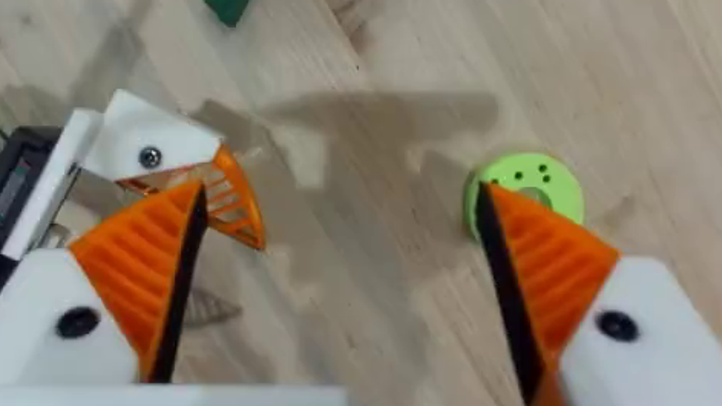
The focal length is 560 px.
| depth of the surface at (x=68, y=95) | 416 millimeters. |
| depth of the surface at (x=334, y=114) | 432 millimeters. |
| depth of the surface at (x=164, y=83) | 420 millimeters. |
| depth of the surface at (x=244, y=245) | 445 millimeters. |
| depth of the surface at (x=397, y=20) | 424 millimeters. |
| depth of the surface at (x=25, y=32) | 406 millimeters. |
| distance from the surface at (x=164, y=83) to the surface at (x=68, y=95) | 74 millimeters. |
